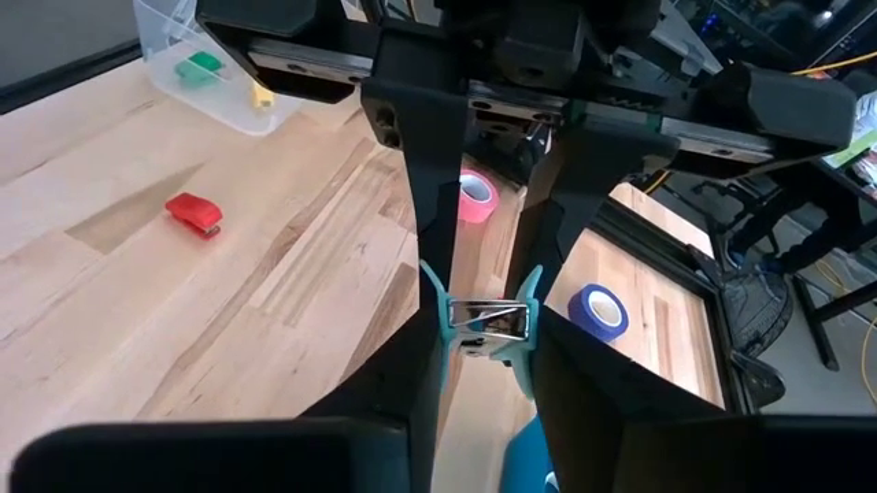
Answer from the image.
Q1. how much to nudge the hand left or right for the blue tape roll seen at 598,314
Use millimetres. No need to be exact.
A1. Right 148 millimetres.

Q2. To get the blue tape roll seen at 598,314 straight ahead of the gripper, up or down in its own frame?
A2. Down.

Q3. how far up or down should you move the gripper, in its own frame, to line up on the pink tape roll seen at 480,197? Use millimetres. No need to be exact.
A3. Down 69 millimetres.

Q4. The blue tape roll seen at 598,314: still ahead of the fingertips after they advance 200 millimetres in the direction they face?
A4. Yes.

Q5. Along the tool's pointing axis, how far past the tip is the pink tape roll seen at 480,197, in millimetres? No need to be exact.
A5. 406 millimetres.

